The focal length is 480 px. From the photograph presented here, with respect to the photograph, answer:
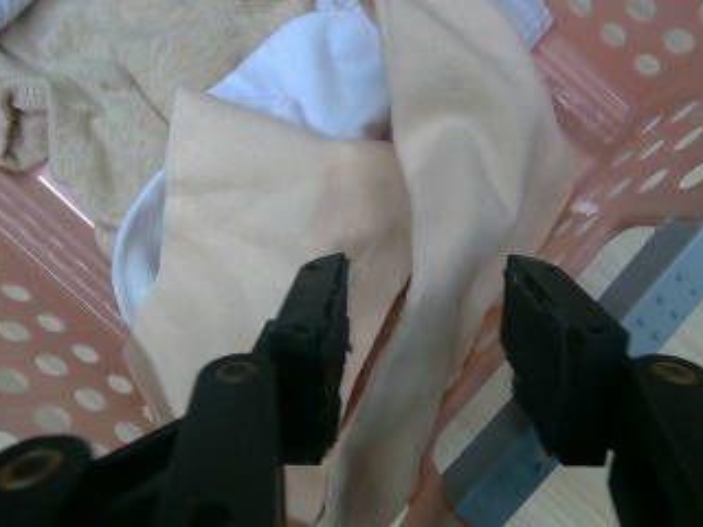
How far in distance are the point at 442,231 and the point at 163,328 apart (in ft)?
0.308

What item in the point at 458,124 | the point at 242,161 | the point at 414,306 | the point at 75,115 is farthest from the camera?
the point at 75,115

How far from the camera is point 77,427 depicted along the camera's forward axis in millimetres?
132

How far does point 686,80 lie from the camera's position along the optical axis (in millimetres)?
141

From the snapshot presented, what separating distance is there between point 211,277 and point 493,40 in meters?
0.102

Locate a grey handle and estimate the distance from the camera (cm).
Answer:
[675,268], 9.1 cm

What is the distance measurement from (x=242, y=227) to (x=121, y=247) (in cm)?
4.1

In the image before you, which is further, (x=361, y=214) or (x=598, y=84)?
(x=598, y=84)

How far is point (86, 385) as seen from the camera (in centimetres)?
14.9

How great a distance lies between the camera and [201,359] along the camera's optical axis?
14.4 centimetres

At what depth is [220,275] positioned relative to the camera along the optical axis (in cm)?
14.4

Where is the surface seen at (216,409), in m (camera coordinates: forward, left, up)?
(0.061, 0.017, -0.018)

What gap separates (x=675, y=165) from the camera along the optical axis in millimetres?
116

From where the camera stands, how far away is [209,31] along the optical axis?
0.523ft

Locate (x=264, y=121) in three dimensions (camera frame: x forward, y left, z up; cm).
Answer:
(13.4, 2.4, 3.9)

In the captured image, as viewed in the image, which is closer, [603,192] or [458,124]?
[458,124]

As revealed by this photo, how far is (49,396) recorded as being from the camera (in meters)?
0.135
